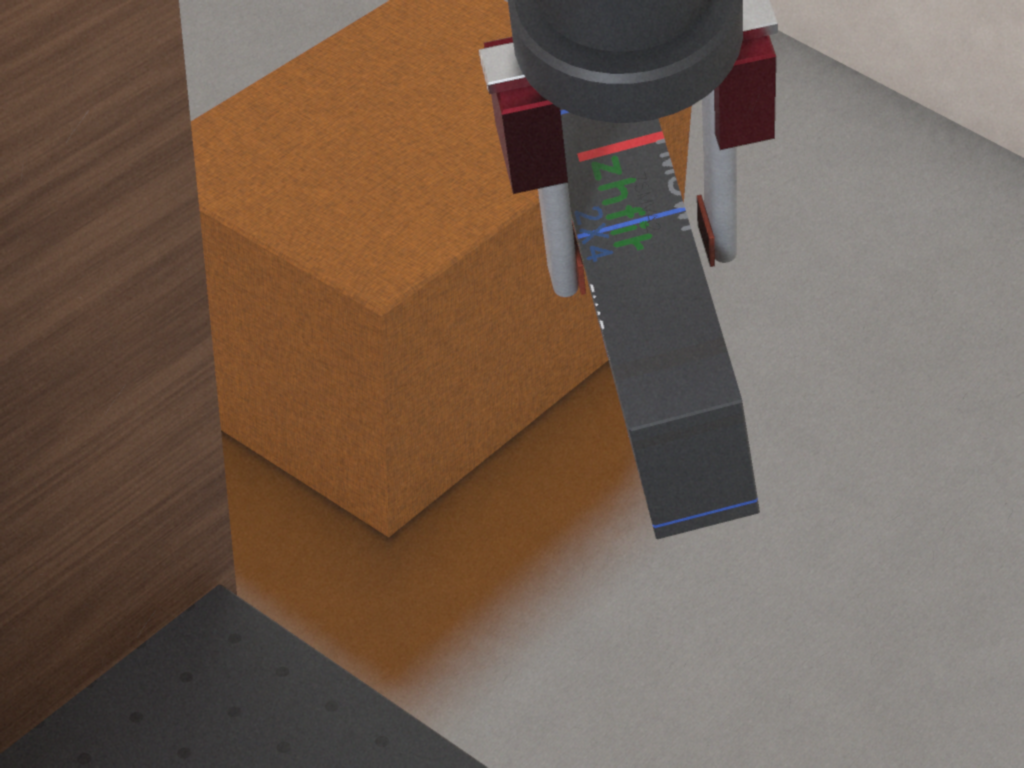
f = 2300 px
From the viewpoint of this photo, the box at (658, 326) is 0.818 m away.
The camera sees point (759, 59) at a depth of 0.756 m.
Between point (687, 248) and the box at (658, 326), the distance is 0.034 m.
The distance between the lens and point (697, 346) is 0.812 m.
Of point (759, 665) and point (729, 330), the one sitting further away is point (729, 330).
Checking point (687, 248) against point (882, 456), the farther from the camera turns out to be point (882, 456).
